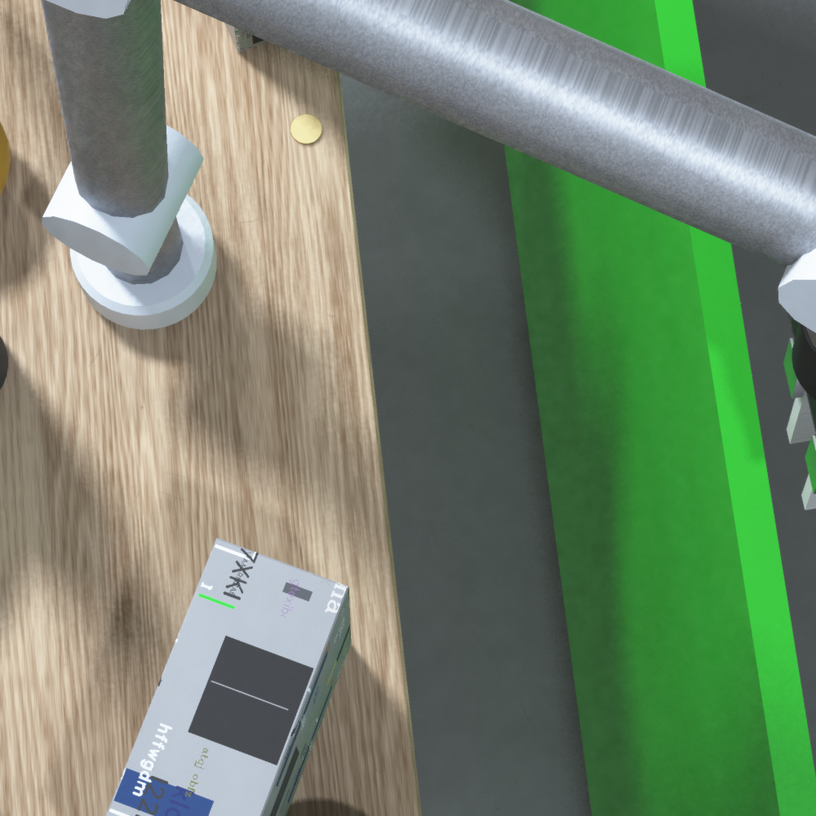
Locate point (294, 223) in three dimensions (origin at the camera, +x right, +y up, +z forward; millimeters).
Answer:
(-64, 105, 1115)

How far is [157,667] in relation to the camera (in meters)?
1.05

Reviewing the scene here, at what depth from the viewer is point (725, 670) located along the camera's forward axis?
40.82 inches

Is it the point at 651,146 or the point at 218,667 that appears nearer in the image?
the point at 651,146

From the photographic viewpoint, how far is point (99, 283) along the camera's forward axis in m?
1.07

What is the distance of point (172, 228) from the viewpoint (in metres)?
1.03

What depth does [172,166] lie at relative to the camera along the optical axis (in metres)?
0.98

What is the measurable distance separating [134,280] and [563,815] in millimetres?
794

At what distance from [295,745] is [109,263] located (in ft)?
0.89

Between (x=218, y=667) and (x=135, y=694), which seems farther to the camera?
(x=135, y=694)

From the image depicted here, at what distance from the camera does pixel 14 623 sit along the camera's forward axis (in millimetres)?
1056

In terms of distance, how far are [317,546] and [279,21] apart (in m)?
0.45

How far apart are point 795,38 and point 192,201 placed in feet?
3.10

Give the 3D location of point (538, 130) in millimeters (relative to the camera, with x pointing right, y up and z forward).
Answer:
(45, 95, 673)

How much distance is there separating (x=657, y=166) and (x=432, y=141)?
1164 millimetres

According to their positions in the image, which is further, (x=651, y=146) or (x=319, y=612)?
(x=319, y=612)

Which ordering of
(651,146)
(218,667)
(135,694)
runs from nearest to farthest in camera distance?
(651,146) → (218,667) → (135,694)

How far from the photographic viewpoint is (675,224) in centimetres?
104.9

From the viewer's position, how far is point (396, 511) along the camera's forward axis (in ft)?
5.70

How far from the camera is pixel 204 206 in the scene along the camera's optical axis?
1.12 m

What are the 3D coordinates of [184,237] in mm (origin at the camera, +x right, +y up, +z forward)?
(-123, 94, 1075)

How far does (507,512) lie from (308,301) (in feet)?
2.20

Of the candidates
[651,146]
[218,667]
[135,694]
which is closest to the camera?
[651,146]
